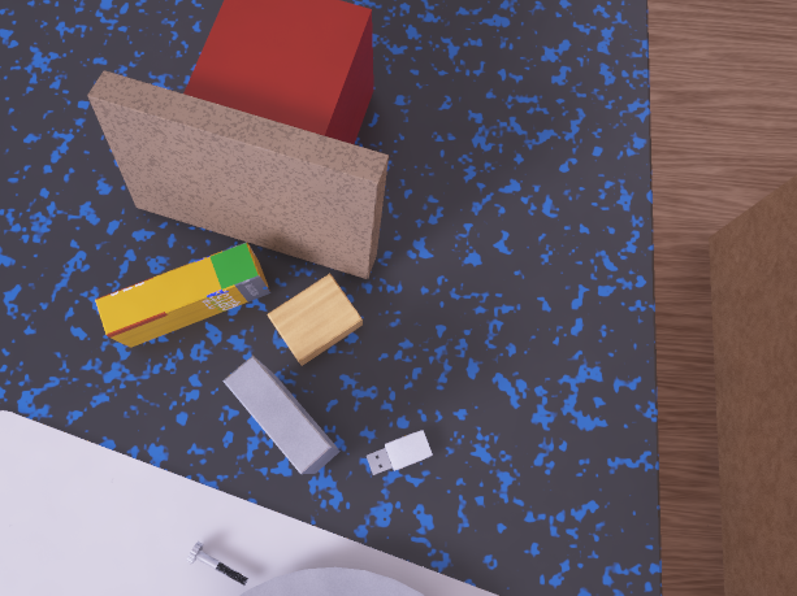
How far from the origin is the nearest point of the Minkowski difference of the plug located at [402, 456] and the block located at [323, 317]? 6 cm
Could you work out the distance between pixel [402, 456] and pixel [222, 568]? 11 cm
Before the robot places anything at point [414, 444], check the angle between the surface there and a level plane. 0°
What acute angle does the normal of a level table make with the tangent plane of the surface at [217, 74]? 90°
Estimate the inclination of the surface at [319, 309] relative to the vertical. 90°
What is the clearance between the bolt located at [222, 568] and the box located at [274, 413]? 6 cm
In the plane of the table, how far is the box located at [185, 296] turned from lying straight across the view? 22°
